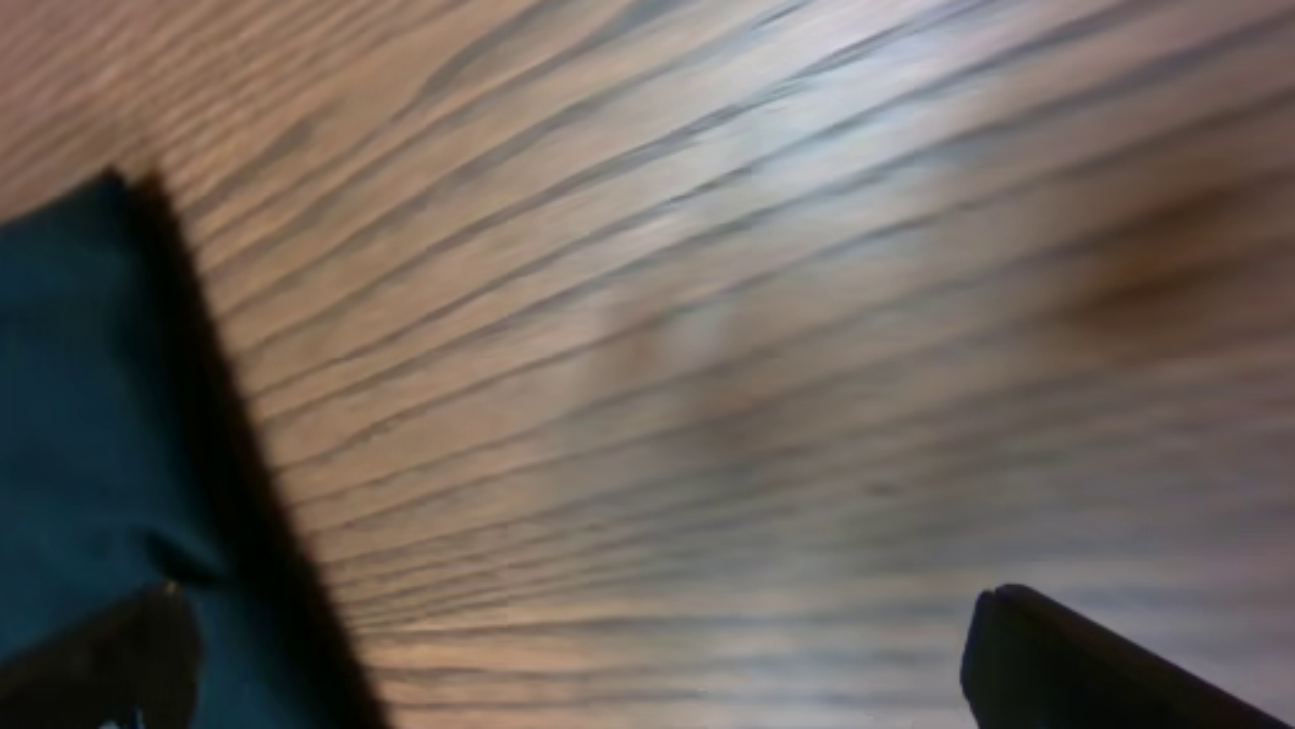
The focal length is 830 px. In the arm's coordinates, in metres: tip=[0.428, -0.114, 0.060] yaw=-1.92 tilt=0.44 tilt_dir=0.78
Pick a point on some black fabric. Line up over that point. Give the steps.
Black fabric: pixel (16, 471)
Going straight down, the gripper lands at: (723, 430)
Offset right in the picture ≈ -0.187 m
Offset up in the picture ≈ -0.036 m
Picture right, in the arm's axes = (cos(yaw), sin(yaw)) = (cos(-1.92), sin(-1.92)) = (-0.342, -0.940)
Picture up, in the arm's axes = (-sin(yaw), cos(yaw)) = (0.940, -0.342)
Move = offset right * picture right + offset up * picture up = -0.187 * (-0.342, -0.940) + (-0.036) * (0.940, -0.342) = (0.030, 0.188) m
Target = tip + move = (0.428, -0.114) + (0.030, 0.188) = (0.458, 0.074) m
Distance to move = sqrt(0.030^2 + 0.188^2) = 0.190 m
Already lined up (within 0.02 m)? 0.190 >= 0.02, so no
